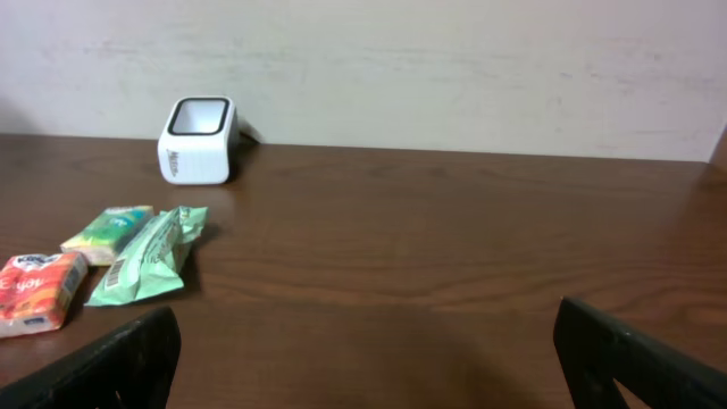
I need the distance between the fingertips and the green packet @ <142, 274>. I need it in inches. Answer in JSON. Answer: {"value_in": 10.6}
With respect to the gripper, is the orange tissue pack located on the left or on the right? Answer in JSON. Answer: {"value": "left"}
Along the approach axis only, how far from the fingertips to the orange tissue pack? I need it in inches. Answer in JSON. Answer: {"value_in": 6.7}
